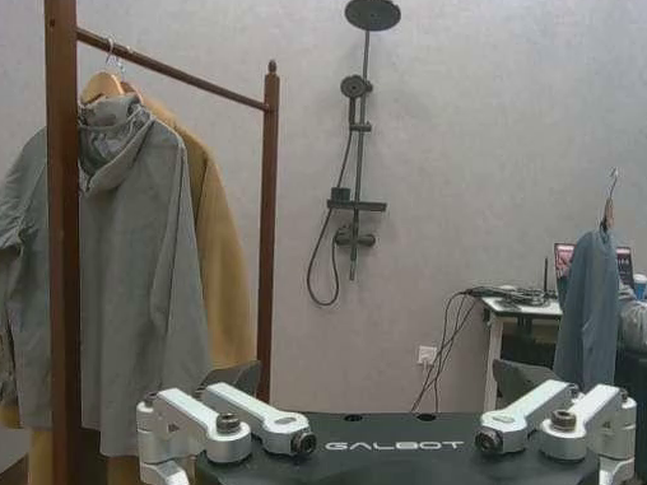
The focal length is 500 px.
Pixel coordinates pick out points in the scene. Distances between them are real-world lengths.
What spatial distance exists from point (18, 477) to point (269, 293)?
121.3cm

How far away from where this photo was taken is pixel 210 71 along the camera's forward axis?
2320 mm

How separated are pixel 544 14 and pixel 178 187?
6.774 feet

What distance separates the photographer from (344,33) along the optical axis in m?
2.270

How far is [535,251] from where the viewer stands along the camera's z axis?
7.492 ft

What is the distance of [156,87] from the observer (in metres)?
2.346

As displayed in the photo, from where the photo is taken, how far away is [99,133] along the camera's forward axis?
87.9cm

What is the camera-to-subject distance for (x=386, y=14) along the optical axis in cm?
191.8

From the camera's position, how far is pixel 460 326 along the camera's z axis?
2.337 metres

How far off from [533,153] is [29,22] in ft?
7.789

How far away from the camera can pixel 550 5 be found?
2.187m

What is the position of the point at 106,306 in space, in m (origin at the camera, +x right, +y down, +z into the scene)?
(-0.348, 0.103, 0.823)

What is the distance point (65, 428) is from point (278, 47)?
187.5 cm

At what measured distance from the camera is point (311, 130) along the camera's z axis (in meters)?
2.319

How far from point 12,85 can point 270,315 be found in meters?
1.774

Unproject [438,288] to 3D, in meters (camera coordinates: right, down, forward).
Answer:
(0.543, 0.216, 2.333)

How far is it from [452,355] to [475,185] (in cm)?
81.3

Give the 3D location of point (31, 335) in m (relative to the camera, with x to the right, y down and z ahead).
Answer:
(-0.499, 0.159, 0.877)
